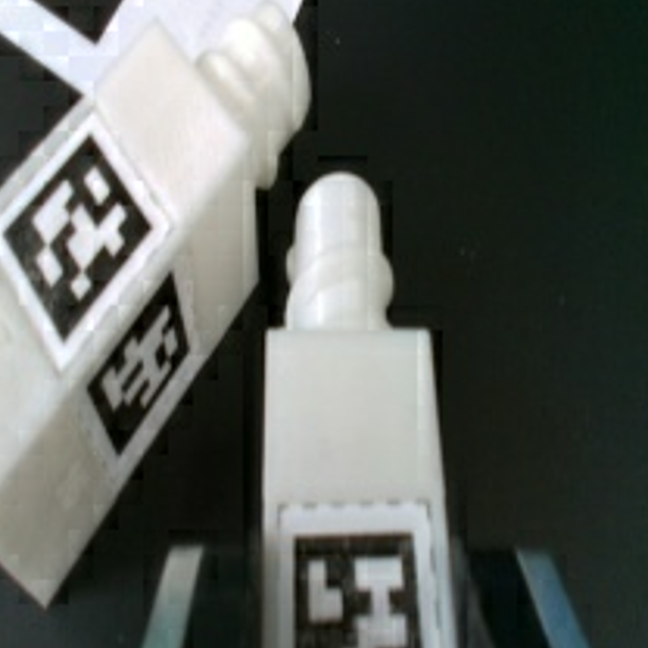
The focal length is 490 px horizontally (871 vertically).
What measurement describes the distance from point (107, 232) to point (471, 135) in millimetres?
105

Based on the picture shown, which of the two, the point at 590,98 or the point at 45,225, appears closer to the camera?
the point at 45,225

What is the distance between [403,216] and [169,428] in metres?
0.070

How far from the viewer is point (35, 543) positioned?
3.63 inches

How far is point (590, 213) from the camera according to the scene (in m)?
0.144

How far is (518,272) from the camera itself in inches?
5.37

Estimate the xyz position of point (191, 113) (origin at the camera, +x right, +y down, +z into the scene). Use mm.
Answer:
(-28, -25, 105)

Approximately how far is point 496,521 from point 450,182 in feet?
0.188

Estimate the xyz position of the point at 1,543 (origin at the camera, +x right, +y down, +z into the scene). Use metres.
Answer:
(-0.055, 0.021, 0.084)

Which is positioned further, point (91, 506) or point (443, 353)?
point (443, 353)

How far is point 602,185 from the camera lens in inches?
5.83

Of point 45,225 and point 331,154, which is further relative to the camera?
point 331,154

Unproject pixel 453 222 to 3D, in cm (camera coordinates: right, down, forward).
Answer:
(3.7, -1.6, 14.0)

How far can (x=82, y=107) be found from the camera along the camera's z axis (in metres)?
0.104

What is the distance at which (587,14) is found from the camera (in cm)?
17.0

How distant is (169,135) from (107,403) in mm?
33

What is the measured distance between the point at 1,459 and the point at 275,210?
7.5cm

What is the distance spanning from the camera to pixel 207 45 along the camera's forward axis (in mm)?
152

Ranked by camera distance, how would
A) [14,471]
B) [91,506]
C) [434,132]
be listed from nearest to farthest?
1. [14,471]
2. [91,506]
3. [434,132]

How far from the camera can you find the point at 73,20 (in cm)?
15.2

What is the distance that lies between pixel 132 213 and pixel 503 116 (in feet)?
0.365

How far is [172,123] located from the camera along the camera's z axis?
10.4cm

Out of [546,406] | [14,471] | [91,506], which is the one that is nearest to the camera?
[14,471]
